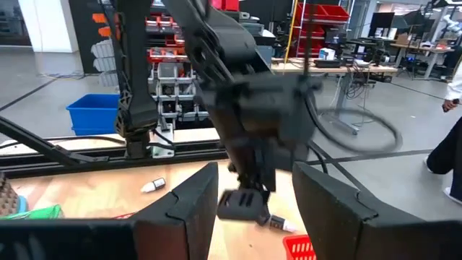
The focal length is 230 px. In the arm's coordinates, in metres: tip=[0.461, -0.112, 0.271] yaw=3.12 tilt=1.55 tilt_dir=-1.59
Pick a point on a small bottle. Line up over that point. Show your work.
Small bottle: pixel (154, 185)
Where the gripper would land: below the image
Offset right in the image ~ -0.158 m
Offset up in the image ~ 0.307 m
Image right, in the arm's axes = (cos(yaw), sin(yaw)) = (cos(3.12), sin(3.12)) = (-1.000, 0.022)
Image up, in the arm's axes = (-sin(yaw), cos(yaw)) = (-0.022, -1.000)
Move = offset right * image right + offset up * image up = -0.158 * (-1.000, 0.022) + 0.307 * (-0.022, -1.000) = (0.151, -0.310) m
New position = tip + move = (0.461, -0.112) + (0.151, -0.310) = (0.612, -0.422) m
Distance to move = sqrt(0.151**2 + (-0.310)**2) = 0.345 m
Lined up to begin with (within 0.02 m)? 0.345 >= 0.02, so no
